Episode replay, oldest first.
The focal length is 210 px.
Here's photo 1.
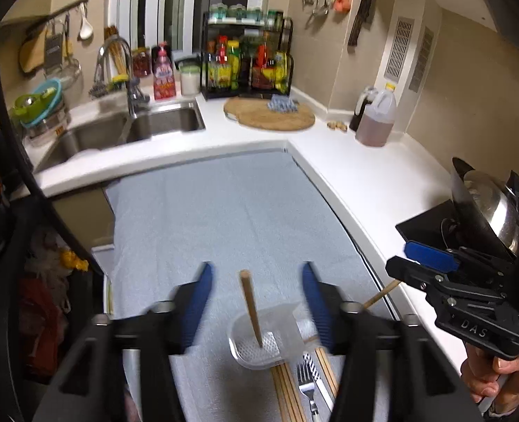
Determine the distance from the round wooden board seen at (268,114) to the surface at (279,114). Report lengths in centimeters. 4.1 centimetres
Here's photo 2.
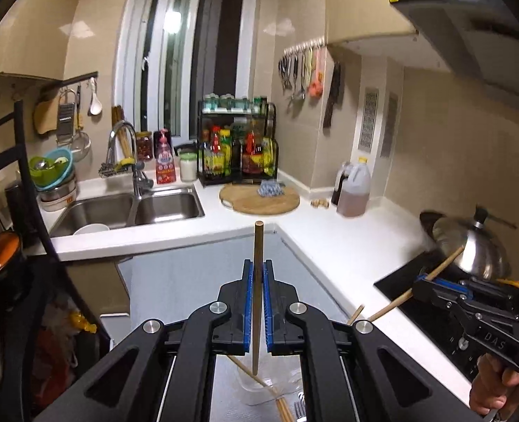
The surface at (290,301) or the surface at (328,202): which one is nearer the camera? The surface at (290,301)
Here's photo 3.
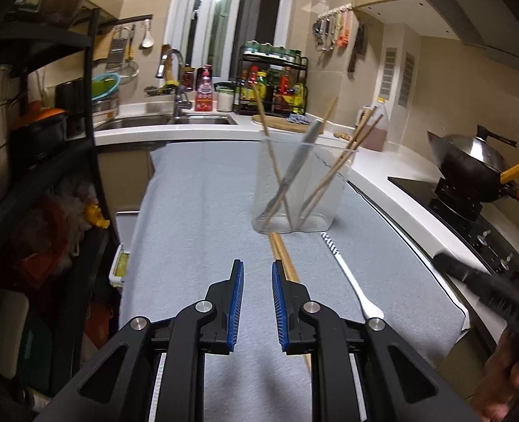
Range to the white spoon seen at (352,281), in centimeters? 26.7 centimetres
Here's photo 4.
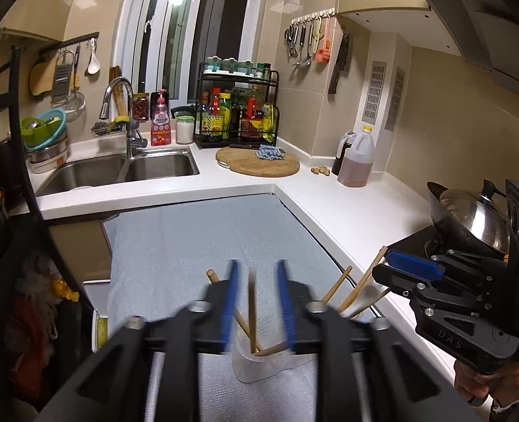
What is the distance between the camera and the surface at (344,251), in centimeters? 45.8 centimetres
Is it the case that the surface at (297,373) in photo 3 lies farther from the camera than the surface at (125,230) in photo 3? No
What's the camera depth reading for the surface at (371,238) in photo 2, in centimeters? 69.9 centimetres
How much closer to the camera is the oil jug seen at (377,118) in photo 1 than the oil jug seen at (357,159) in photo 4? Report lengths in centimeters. 13.2 centimetres
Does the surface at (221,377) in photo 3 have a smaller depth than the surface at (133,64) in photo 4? Yes
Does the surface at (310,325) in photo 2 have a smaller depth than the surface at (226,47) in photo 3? Yes
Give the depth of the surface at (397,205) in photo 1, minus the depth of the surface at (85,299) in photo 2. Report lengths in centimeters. -10.1 centimetres
